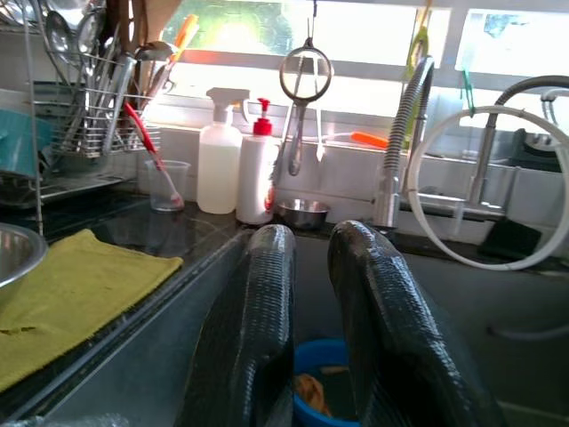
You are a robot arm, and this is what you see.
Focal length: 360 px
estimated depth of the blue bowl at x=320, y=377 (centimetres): 53.8
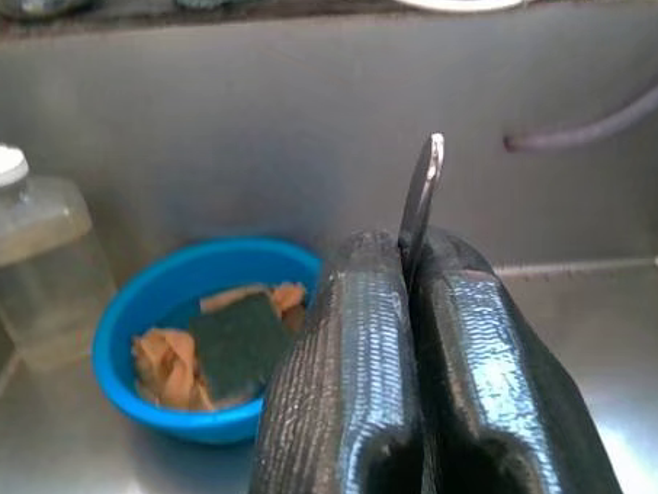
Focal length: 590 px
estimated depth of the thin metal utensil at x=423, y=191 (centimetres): 8.9
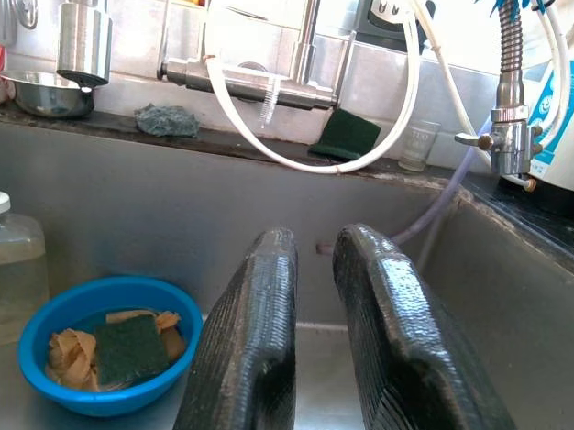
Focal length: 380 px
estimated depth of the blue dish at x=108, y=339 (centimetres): 38.6
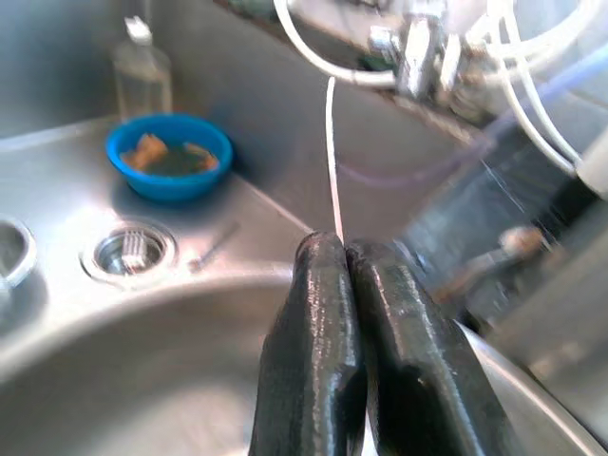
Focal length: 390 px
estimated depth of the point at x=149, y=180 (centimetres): 49.2
